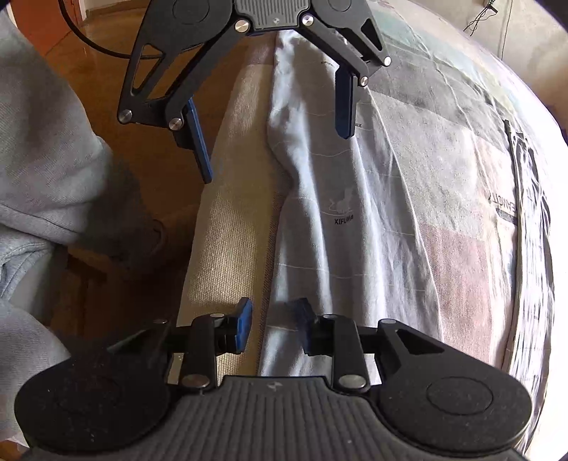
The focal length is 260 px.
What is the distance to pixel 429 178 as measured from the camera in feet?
0.910

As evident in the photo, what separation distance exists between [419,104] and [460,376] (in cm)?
41.8

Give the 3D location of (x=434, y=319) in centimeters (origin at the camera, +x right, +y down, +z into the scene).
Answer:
(14.7, 6.9, 21.4)

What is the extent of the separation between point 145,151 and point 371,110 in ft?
2.774

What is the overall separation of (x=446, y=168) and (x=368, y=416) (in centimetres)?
35.0

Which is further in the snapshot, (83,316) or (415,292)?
(83,316)

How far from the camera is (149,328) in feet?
0.264

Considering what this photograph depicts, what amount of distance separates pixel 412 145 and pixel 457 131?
0.454 ft

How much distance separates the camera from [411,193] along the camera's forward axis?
0.263m

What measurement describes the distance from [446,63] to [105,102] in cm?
133.1

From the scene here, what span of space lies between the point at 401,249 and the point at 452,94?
16.03 inches

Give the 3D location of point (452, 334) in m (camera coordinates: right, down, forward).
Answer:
(0.178, 0.090, 0.220)

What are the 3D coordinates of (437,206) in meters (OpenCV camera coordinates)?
(0.185, -0.048, 0.267)

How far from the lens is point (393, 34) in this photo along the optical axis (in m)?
0.431

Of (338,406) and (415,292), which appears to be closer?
(338,406)

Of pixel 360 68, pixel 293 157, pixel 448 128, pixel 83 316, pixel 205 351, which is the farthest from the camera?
pixel 83 316

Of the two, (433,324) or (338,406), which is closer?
(338,406)

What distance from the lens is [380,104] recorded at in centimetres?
30.6

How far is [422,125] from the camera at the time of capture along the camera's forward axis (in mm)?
310

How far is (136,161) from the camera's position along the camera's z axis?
83.0cm

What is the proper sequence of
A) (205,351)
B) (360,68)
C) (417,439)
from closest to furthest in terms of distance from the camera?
(417,439)
(205,351)
(360,68)

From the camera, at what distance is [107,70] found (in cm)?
95.8

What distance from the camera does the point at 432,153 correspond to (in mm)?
294
